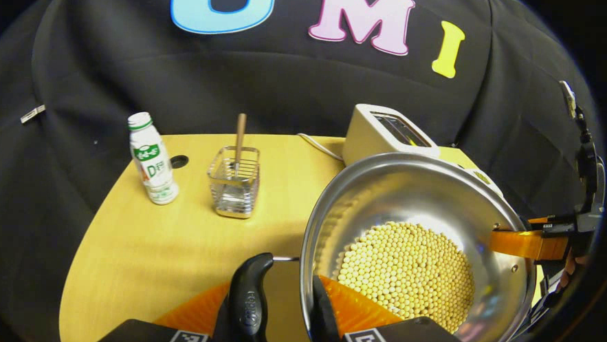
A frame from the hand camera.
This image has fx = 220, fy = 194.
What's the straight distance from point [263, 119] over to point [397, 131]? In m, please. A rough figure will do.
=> Approx. 0.45 meters
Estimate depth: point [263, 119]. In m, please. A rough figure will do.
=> Approx. 0.72 meters
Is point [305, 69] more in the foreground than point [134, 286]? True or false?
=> False
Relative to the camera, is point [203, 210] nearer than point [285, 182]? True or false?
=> True
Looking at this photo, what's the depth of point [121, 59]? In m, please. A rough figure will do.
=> Approx. 0.39 meters
